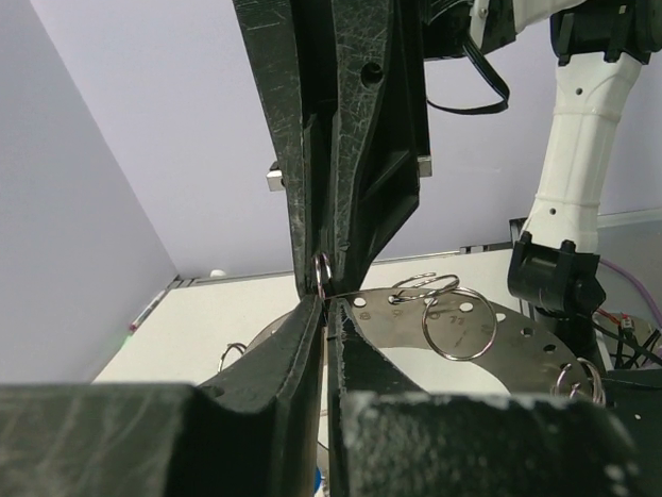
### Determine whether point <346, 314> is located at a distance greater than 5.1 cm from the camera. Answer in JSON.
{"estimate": true}

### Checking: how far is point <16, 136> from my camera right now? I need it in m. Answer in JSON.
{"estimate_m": 0.764}

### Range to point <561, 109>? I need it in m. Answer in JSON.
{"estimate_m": 0.453}

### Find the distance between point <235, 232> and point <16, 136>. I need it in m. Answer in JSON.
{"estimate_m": 0.412}

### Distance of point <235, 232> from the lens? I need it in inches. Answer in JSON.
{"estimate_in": 38.8}

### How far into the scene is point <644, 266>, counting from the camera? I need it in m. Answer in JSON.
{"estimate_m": 0.624}

